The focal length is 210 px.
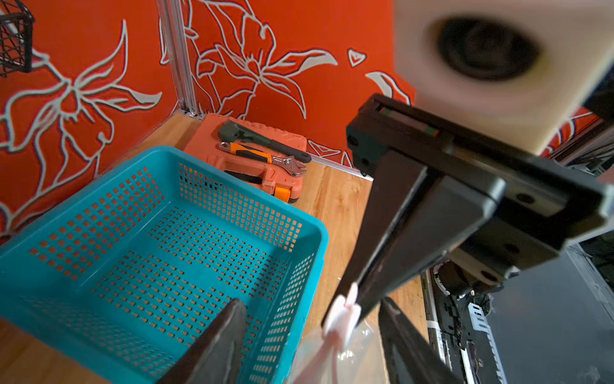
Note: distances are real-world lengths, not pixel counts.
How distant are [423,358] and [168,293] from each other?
40.0 centimetres

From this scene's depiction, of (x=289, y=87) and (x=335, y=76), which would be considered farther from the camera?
(x=289, y=87)

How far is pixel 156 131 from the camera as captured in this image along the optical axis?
21.27 inches

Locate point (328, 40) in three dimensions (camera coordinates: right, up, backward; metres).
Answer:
(0.042, 0.310, -0.490)

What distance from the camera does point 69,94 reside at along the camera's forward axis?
0.36 metres

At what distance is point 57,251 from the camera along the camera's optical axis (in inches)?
11.19

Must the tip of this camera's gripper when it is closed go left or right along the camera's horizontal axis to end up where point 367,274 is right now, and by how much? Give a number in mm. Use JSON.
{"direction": "right", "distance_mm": 24}

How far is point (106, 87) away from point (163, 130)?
5.56 inches

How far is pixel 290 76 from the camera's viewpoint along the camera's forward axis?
56.1 centimetres

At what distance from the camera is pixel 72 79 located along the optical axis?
0.36m

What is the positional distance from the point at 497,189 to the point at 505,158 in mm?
17

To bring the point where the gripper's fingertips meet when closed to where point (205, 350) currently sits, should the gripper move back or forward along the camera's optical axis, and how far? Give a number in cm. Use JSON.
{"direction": "back", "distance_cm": 3.0}

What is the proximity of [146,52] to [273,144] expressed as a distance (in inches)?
13.41

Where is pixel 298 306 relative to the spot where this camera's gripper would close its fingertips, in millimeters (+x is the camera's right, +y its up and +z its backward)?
(-16, -102, -194)

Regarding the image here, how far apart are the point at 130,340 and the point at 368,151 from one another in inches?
14.65

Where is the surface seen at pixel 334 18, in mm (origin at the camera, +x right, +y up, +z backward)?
(52, 335, -461)

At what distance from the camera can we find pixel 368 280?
0.292ft

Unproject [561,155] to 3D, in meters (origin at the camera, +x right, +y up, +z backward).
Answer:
(0.649, 0.072, -0.554)

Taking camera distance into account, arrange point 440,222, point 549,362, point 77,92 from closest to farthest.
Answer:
point 440,222 → point 77,92 → point 549,362

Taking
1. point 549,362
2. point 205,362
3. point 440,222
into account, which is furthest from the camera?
point 549,362

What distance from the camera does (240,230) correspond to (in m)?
0.44

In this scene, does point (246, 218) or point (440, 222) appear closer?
point (440, 222)

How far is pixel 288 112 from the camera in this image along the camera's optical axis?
0.63m

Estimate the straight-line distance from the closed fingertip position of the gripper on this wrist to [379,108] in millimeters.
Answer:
100

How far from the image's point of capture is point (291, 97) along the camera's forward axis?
598 mm

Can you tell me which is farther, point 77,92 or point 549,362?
point 549,362

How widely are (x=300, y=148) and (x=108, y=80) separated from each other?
40.8 cm
